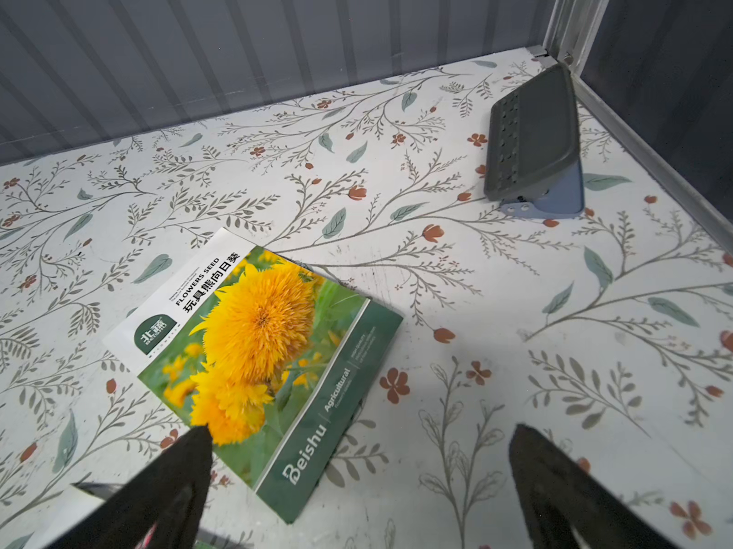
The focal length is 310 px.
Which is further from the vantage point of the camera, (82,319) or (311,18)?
(311,18)

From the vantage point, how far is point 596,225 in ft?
0.710

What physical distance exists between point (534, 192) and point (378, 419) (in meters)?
0.179

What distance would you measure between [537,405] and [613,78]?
1.228 feet

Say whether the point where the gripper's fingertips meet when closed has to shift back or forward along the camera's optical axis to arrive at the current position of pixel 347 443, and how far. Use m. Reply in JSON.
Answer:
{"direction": "forward", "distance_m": 0.067}

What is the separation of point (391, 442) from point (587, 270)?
159 millimetres

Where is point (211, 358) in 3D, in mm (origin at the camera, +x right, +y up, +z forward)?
(-99, -50, 198)

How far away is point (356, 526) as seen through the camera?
0.472ft

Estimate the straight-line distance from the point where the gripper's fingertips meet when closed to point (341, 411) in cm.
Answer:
7.9

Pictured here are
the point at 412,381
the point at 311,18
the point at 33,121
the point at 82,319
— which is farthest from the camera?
the point at 33,121

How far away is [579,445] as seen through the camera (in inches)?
5.91

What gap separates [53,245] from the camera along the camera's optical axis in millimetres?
280

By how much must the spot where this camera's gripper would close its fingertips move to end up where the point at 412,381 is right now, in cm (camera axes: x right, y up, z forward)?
(2.6, -0.7, 8.0)

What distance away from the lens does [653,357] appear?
16.7cm

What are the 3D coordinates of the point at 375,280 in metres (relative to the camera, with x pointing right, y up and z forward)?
(0.006, -0.004, 0.215)

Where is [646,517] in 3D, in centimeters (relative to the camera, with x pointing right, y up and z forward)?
(11.9, -9.7, 13.4)

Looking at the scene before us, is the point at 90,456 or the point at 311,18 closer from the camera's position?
the point at 90,456

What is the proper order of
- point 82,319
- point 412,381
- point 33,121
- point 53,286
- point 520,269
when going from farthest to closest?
point 33,121 → point 53,286 → point 82,319 → point 520,269 → point 412,381

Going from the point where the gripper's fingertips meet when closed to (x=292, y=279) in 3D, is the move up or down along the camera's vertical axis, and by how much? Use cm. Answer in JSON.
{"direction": "up", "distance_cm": 4.6}

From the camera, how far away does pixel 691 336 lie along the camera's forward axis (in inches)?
6.70

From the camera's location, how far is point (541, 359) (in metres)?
0.174

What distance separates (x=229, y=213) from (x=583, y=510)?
0.284 meters

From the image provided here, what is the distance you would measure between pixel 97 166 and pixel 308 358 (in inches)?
13.88

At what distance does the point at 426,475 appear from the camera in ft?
0.496

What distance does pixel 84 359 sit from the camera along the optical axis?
211 millimetres

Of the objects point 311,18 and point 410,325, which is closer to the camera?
point 410,325

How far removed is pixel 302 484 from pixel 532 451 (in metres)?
0.114
